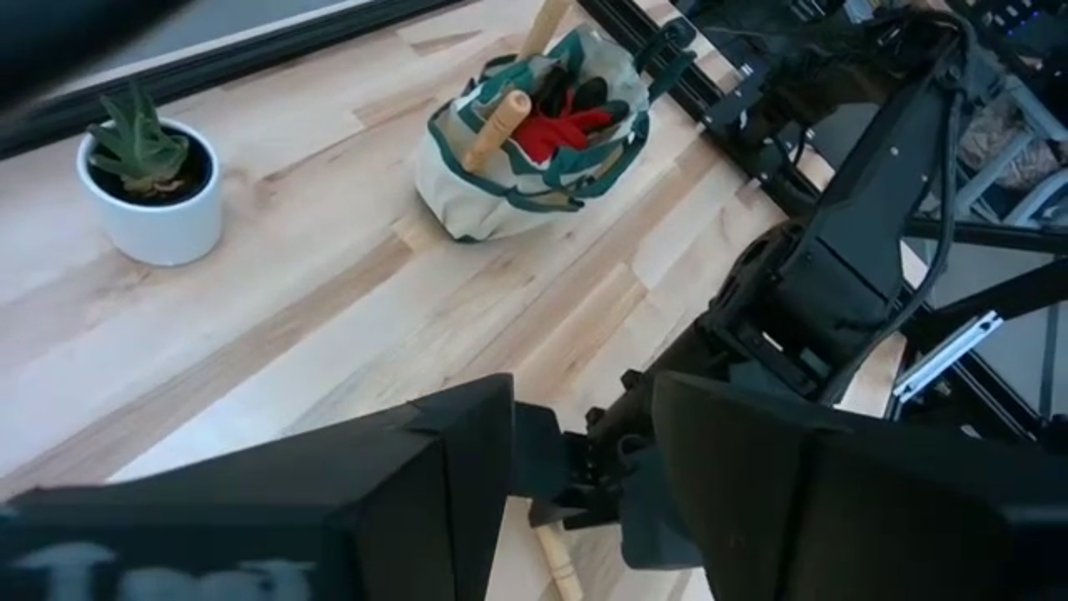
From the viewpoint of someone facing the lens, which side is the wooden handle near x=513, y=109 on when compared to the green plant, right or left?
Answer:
Left.
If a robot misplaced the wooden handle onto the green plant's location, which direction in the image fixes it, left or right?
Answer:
Right.
